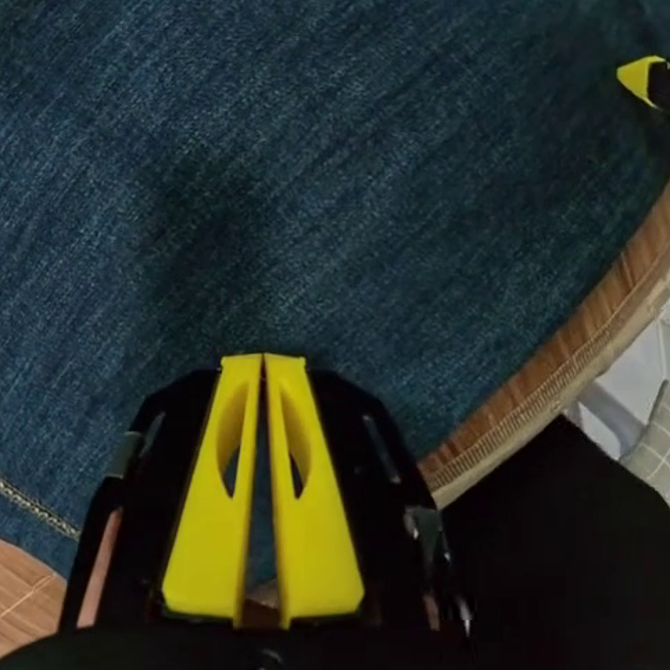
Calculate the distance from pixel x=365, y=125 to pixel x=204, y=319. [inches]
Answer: 4.7
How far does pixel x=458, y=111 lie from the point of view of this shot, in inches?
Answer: 6.8
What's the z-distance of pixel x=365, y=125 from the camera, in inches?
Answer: 6.6
